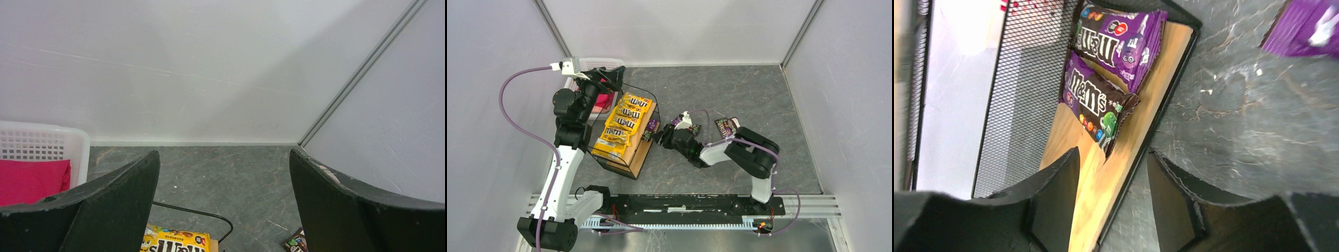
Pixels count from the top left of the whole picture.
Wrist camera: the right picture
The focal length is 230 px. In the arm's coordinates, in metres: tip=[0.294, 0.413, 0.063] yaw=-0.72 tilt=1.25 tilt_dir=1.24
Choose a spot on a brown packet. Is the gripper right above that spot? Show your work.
Brown packet: pixel (1096, 105)
Going straight down, the gripper lands at: (1163, 155)
Gap right in the image ≈ -0.040 m
Gap up in the image ≈ 0.044 m
Image right, in the arm's axes = (cos(yaw), sin(yaw)) = (cos(-0.72), sin(-0.72)) = (0.752, -0.659)
Image up, in the arm's axes = (-sin(yaw), cos(yaw)) = (0.659, 0.752)
Move = gap right * image right + gap up * image up = -0.040 * (0.752, -0.659) + 0.044 * (0.659, 0.752) = (-0.001, 0.059) m
Target = tip + move = (0.294, 0.413) + (-0.001, 0.059) = (0.293, 0.472) m
Distance to move = sqrt((-0.001)^2 + 0.059^2) = 0.059 m
Lined up (within 0.02 m)? 0.059 >= 0.02, so no
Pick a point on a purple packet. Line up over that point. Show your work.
Purple packet: pixel (1122, 39)
Going straight down, the gripper lands at: (1163, 155)
Gap right in the image ≈ -0.003 m
Gap up in the image ≈ 0.088 m
Image right, in the arm's axes = (cos(yaw), sin(yaw)) = (cos(-0.72), sin(-0.72)) = (0.752, -0.659)
Image up, in the arm's axes = (-sin(yaw), cos(yaw)) = (0.659, 0.752)
Move = gap right * image right + gap up * image up = -0.003 * (0.752, -0.659) + 0.088 * (0.659, 0.752) = (0.056, 0.068) m
Target = tip + move = (0.294, 0.413) + (0.056, 0.068) = (0.350, 0.481) m
Distance to move = sqrt(0.056^2 + 0.068^2) = 0.088 m
Already lined up (within 0.02 m)? 0.088 >= 0.02, so no
